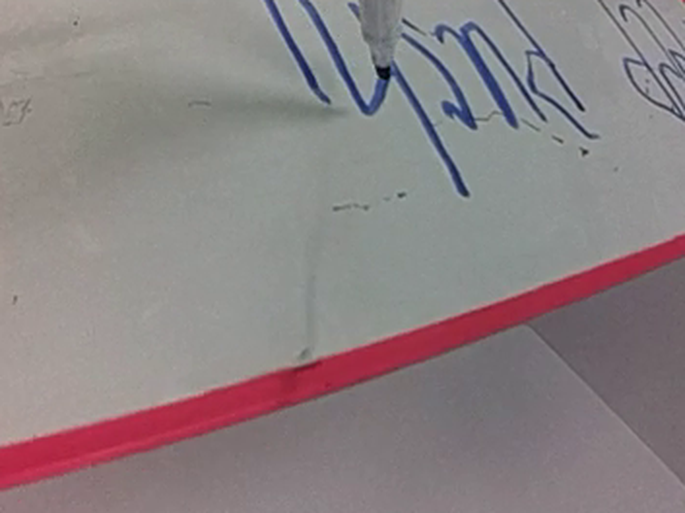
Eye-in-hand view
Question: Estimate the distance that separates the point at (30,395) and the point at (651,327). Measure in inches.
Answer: 30.8 inches

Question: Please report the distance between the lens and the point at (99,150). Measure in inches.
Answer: 5.2 inches

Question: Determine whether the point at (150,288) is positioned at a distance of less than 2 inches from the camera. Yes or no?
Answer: no

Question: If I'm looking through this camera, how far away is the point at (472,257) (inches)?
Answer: 6.2 inches

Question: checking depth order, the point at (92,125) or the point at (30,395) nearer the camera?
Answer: the point at (30,395)

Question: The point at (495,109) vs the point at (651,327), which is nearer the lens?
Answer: the point at (495,109)

